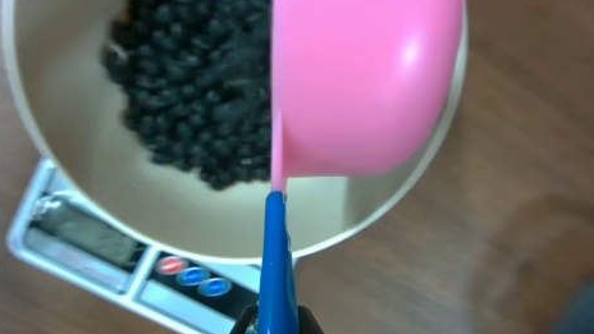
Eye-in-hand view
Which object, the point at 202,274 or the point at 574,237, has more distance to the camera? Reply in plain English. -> Between the point at 202,274 and the point at 574,237, the more distant from the lens is the point at 574,237.
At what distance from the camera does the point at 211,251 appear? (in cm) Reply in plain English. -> The distance from the camera to the point at 211,251 is 16.1 cm.
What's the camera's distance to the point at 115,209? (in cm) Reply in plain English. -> Seen from the camera, the point at 115,209 lies at a depth of 15.6 cm.
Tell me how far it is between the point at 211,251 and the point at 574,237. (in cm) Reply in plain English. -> The vector from the point at 211,251 to the point at 574,237 has a length of 26.3 cm.
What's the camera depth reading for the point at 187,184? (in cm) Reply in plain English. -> The z-distance from the camera to the point at 187,184 is 20.5 cm.
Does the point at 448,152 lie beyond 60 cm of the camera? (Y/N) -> N
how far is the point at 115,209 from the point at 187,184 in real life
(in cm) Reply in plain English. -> Going straight from the point at 187,184 to the point at 115,209 covers 5.2 cm.
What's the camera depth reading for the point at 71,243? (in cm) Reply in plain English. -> The point at 71,243 appears at a camera distance of 23.1 cm.
